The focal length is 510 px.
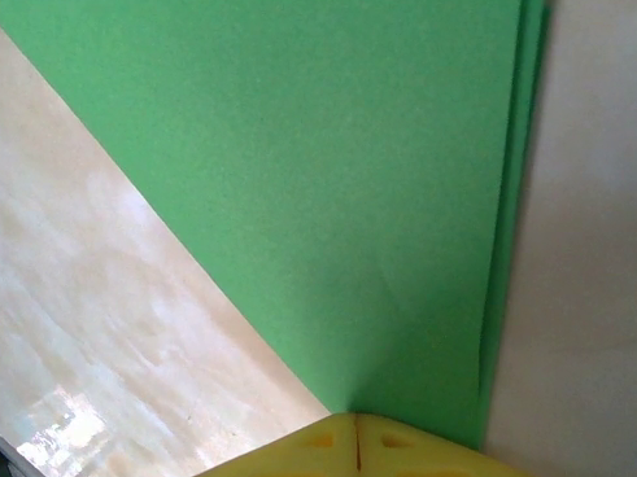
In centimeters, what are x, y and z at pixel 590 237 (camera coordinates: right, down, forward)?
(3.0, 0.0, 5.5)

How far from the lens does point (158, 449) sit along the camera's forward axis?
6.03 inches

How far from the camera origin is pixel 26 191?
0.439ft

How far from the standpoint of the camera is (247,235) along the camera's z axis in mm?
84

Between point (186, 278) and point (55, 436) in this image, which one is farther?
point (55, 436)

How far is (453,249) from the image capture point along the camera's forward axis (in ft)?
0.207

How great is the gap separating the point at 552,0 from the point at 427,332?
0.044 m

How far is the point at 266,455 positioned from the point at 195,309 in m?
0.043

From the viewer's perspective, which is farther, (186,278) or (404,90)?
(186,278)

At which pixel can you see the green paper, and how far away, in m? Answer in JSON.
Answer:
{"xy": [328, 191], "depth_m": 0.070}

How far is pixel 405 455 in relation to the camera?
0.239ft

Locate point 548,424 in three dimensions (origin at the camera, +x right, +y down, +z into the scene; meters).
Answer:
(0.032, 0.026, 0.068)

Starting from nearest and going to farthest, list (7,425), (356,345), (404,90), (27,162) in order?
(404,90) < (356,345) < (27,162) < (7,425)

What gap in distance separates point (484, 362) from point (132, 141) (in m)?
0.068

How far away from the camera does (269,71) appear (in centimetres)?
6.7

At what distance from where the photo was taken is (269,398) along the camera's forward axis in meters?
0.106

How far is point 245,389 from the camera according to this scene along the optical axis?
0.362ft

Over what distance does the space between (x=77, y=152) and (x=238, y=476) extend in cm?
7.7
